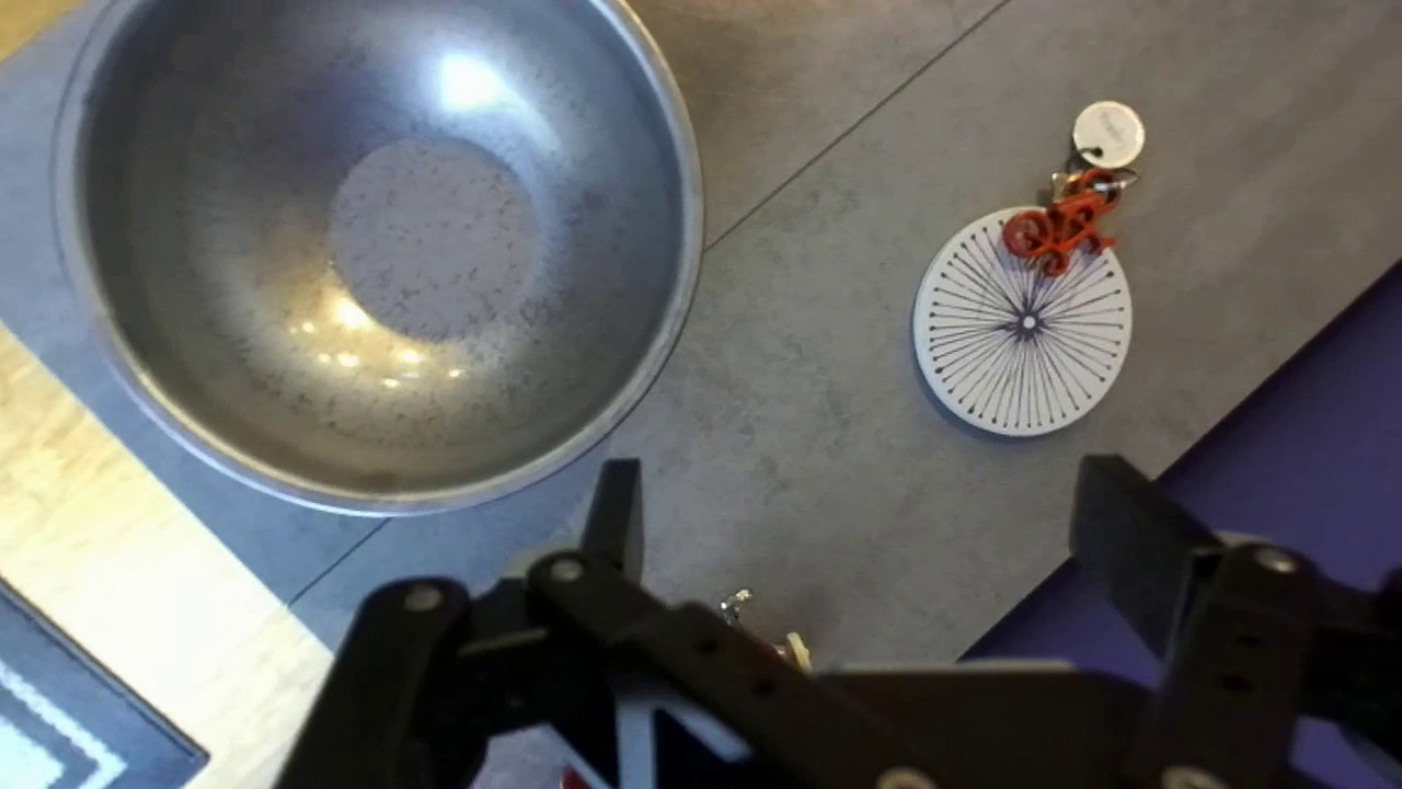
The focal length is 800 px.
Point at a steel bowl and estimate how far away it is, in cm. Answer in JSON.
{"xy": [377, 184], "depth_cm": 32.7}
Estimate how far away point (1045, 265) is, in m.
0.358
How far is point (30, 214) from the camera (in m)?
0.312
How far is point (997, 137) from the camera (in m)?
0.360
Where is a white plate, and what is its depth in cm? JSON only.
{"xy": [1020, 330], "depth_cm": 36.1}
